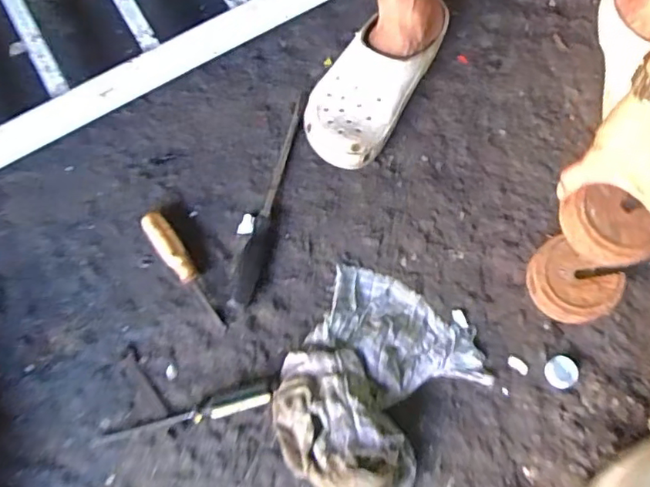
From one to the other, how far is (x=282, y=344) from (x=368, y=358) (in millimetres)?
104

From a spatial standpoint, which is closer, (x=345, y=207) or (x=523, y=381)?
(x=523, y=381)

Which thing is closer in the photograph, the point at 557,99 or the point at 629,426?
the point at 629,426

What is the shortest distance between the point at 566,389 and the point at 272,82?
20.68 inches

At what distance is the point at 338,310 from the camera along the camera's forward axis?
658 millimetres

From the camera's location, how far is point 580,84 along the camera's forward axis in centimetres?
72.9

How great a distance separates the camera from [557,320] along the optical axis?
63.1 cm

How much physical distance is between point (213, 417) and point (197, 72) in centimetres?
43.4

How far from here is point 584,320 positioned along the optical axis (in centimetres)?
61.5

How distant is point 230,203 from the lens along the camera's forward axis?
0.72 meters

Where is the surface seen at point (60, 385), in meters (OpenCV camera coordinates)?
(-0.300, 0.162, 0.672)

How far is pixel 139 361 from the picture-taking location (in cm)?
67.3

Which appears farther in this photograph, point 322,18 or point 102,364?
point 322,18

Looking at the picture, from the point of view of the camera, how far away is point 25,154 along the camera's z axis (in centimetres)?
71.8

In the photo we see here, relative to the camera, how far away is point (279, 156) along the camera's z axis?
0.72 meters

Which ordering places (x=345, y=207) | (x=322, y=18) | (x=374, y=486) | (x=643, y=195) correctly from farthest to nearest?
1. (x=322, y=18)
2. (x=345, y=207)
3. (x=374, y=486)
4. (x=643, y=195)

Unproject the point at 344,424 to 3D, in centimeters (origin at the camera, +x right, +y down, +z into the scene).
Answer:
(2.0, 18.7, 58.5)

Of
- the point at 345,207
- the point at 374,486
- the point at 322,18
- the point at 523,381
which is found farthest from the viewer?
the point at 322,18

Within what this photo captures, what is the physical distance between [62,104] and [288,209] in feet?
0.92

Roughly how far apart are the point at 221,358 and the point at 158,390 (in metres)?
0.08

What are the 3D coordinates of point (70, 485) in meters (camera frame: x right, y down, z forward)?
(-0.277, 0.265, 0.643)

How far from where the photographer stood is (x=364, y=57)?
0.69m

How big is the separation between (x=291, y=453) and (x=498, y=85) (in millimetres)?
532
